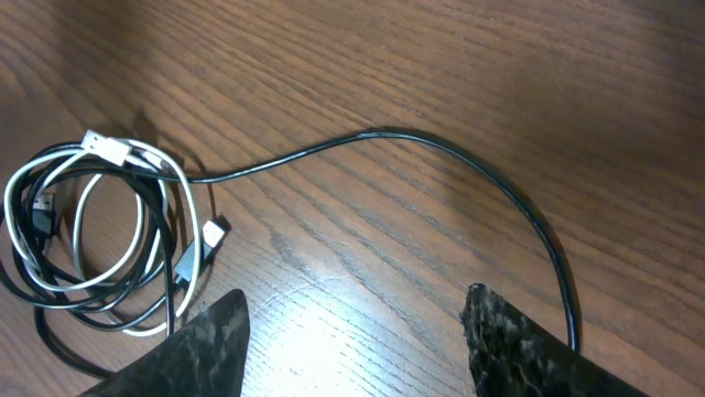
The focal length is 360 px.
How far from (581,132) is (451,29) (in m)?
0.083

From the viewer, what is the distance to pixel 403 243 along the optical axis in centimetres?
18.8

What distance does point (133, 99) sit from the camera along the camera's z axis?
0.247 meters

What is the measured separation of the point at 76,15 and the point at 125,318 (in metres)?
0.227

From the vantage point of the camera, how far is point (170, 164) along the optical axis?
0.749 feet

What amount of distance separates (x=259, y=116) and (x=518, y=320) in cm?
18.2

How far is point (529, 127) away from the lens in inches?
6.81

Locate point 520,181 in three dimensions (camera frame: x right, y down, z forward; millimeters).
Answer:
(83, -7, 173)

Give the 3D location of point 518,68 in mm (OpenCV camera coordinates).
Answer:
(84, -63, 176)

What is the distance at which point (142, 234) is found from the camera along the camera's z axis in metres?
0.237

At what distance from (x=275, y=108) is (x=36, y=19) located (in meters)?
0.229

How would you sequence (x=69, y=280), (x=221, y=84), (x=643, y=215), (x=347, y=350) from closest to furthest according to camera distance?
(x=643, y=215), (x=347, y=350), (x=221, y=84), (x=69, y=280)

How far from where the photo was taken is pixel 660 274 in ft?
0.508

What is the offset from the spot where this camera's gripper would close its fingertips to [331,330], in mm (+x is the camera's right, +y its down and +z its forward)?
(-10, 39, 102)

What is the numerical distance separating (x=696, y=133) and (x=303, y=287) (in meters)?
0.199

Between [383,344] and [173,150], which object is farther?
[173,150]

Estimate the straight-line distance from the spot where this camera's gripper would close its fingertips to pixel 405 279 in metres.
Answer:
0.097

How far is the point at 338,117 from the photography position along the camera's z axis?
0.663 ft

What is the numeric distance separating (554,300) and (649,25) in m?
0.132

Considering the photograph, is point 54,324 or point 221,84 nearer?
point 221,84

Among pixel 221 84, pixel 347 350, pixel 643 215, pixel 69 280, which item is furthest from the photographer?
pixel 69 280

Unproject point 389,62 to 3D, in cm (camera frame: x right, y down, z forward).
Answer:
(2.2, -7.3, 19.5)

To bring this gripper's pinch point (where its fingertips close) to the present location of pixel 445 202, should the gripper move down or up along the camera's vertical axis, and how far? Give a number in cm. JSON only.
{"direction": "up", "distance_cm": 3.2}

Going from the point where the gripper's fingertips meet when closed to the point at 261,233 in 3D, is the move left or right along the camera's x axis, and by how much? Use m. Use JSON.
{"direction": "left", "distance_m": 0.052}

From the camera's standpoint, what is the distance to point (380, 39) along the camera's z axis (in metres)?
0.197

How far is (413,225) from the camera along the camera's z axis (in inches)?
7.35

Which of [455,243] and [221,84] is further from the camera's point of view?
[221,84]
